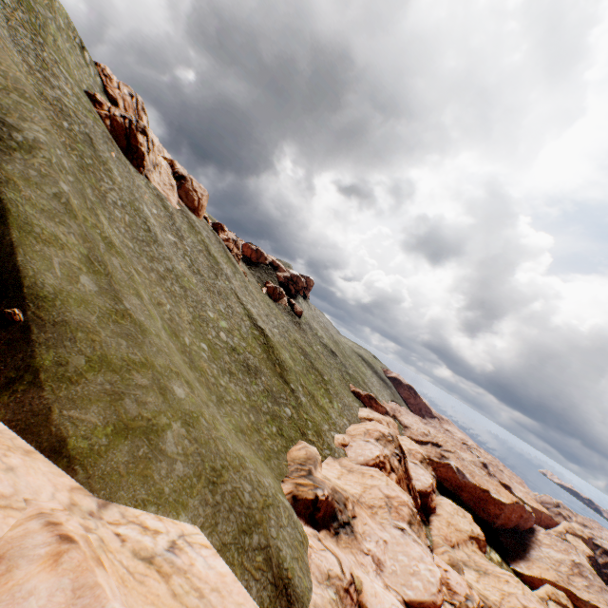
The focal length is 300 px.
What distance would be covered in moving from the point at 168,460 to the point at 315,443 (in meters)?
29.7

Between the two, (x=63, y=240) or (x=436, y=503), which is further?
(x=436, y=503)

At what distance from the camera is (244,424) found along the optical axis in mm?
29719

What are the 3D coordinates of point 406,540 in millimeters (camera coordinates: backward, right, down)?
(-29766, 9999, 23115)

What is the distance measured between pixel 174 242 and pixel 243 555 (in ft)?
122

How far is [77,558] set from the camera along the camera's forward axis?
10.6 feet

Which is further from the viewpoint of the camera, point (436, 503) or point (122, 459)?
point (436, 503)

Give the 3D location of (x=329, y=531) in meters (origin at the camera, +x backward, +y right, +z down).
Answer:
(-26.80, 2.22, 20.06)

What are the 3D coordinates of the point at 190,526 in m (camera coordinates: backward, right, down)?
(-6.52, -2.43, 4.78)

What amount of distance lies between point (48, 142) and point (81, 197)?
12.2 feet

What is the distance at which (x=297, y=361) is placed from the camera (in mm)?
60062

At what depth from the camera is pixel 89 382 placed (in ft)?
43.3

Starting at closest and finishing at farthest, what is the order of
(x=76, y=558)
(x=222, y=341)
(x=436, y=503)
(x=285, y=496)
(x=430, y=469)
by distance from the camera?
(x=76, y=558) < (x=285, y=496) < (x=222, y=341) < (x=436, y=503) < (x=430, y=469)

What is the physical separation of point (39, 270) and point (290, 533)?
852 inches

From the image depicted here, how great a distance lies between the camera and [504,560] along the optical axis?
64.7m

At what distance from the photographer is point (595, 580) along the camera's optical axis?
6656cm

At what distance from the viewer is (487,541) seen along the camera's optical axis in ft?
216

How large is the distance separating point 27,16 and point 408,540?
71673 mm

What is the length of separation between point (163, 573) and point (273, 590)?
51.5 feet

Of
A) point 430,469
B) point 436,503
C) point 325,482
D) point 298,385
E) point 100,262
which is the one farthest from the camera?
point 430,469

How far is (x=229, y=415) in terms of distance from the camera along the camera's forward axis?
90.6 ft

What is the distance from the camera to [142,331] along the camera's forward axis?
18672 mm

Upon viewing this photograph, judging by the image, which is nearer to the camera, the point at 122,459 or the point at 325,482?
the point at 122,459
